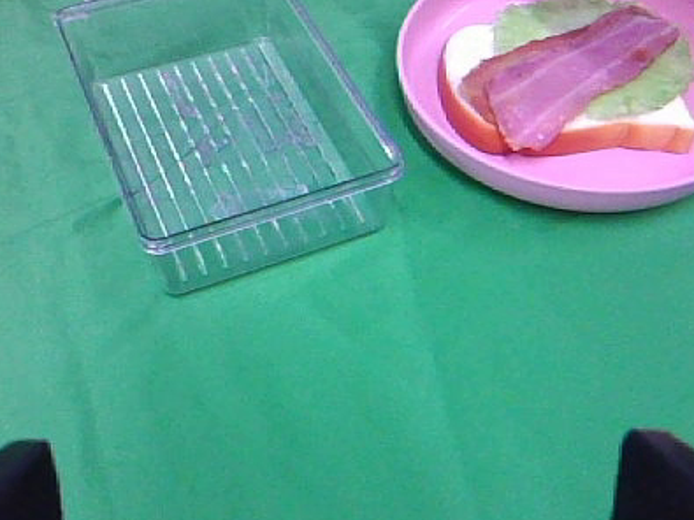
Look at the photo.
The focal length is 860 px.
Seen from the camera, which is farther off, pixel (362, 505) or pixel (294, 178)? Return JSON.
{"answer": "pixel (294, 178)"}
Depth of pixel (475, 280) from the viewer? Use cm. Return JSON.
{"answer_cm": 44.1}
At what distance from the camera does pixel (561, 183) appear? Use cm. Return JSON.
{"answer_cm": 44.6}
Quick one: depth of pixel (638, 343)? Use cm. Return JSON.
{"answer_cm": 42.0}
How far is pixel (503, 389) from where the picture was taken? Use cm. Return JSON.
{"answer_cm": 40.3}
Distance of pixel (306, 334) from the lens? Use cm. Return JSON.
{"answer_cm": 41.8}
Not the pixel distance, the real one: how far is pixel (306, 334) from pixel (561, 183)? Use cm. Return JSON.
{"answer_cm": 15.2}
